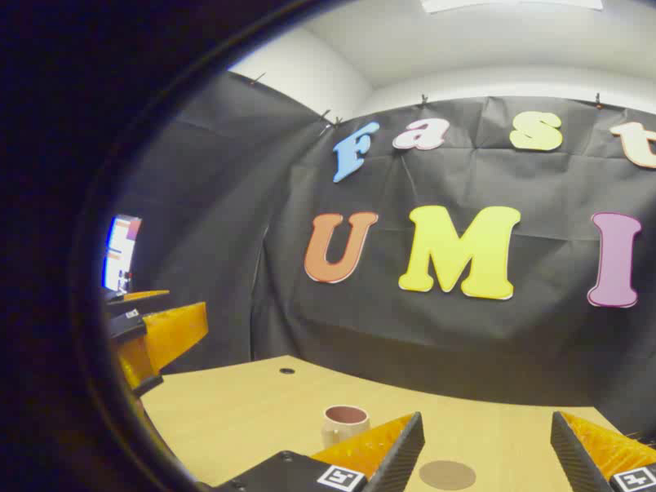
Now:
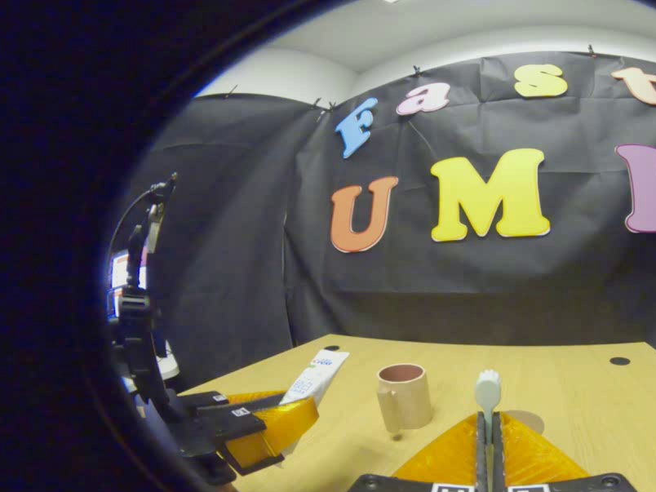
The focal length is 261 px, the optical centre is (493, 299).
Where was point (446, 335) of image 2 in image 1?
[398, 380]
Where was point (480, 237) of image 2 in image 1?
[444, 292]
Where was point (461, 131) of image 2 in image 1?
[447, 178]
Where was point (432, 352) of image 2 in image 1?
[382, 394]
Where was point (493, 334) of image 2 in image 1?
[442, 386]
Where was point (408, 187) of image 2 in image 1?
[385, 227]
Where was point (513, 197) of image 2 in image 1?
[483, 256]
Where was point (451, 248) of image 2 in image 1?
[415, 298]
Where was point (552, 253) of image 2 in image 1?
[511, 318]
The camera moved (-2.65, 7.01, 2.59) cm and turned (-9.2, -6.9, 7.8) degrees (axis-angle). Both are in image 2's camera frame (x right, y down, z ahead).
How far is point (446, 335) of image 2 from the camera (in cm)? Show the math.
Same point in image 1: (398, 380)
Lens distortion: too large to triangulate
Depth ≈ 79.6 cm
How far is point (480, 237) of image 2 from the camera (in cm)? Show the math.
Same point in image 1: (444, 292)
Lens distortion: too large to triangulate
Depth ≈ 74.7 cm
